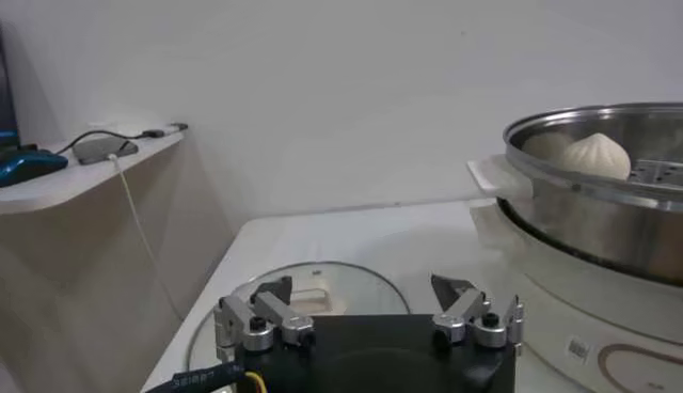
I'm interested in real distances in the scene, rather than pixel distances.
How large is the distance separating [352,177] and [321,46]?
26.0 centimetres

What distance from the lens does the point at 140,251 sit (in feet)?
2.71

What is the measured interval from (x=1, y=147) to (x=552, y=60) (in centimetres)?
103.4

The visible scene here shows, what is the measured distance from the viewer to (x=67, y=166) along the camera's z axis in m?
0.52

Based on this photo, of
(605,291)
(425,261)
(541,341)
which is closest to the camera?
(605,291)

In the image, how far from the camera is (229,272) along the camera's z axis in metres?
0.59

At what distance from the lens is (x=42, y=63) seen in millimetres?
674

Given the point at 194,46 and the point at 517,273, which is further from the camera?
the point at 194,46

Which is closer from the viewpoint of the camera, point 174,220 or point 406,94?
point 406,94

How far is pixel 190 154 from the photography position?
2.397ft

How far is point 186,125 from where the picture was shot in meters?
0.70

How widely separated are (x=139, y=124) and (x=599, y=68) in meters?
0.89

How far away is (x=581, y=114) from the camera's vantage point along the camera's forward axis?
447 millimetres

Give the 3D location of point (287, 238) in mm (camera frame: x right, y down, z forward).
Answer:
(-110, 74, 673)

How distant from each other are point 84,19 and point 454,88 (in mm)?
694

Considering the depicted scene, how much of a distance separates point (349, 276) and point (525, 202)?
0.29m

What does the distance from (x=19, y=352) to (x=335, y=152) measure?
42.21 inches

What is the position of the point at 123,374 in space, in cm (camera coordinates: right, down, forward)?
(-63.7, 50.1, 99.7)

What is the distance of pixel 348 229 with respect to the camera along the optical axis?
683 mm

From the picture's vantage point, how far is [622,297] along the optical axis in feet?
0.89

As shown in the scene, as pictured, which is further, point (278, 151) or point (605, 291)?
point (278, 151)

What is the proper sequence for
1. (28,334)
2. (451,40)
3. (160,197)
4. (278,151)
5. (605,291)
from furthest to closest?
1. (28,334)
2. (160,197)
3. (278,151)
4. (451,40)
5. (605,291)

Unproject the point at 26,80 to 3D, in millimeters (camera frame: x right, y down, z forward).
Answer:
(-631, -235, 688)
